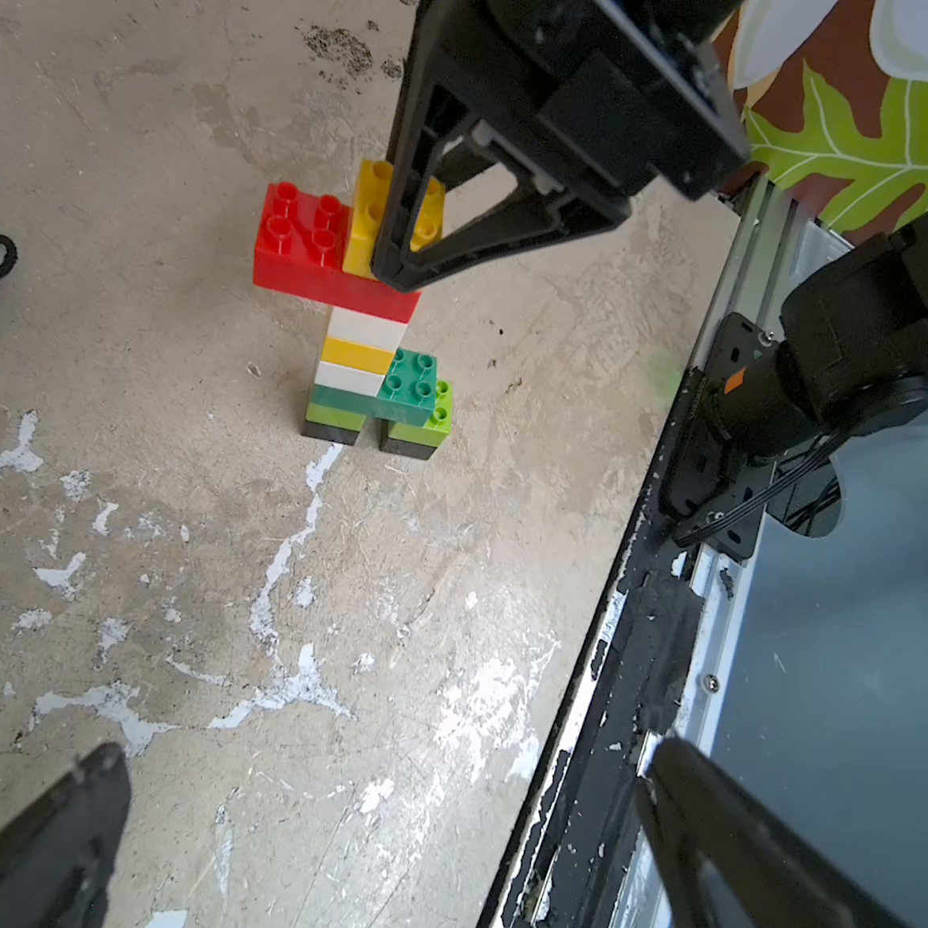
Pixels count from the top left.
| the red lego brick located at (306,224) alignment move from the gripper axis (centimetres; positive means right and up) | [-3.4, 7.4] |
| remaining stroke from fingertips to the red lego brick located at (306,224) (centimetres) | 15.6 |
